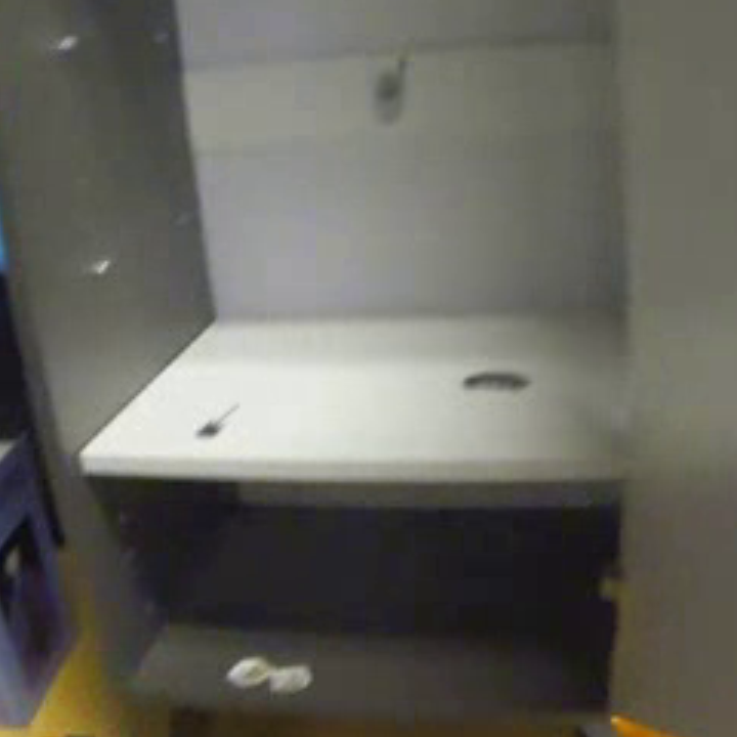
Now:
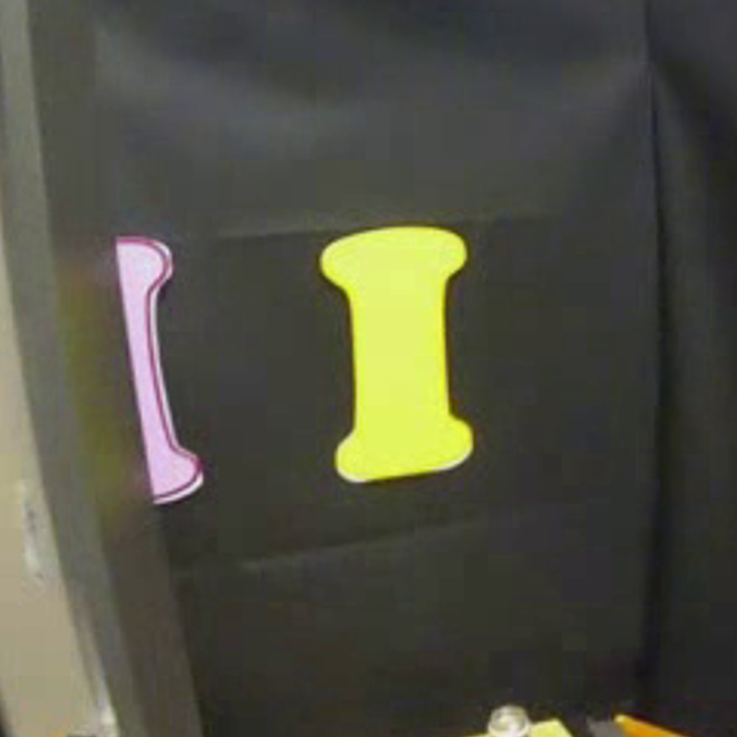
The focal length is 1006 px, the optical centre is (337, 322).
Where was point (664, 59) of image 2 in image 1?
out of view
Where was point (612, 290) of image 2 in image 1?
out of view
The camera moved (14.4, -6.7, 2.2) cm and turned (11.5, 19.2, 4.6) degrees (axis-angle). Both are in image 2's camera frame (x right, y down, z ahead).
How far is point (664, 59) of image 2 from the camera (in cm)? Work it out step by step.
Match in image 1: out of view, so can't triangulate
Estimated depth ≈ 115.8 cm
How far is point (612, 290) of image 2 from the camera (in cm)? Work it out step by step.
Match in image 1: out of view, so can't triangulate
Estimated depth ≈ 117.8 cm
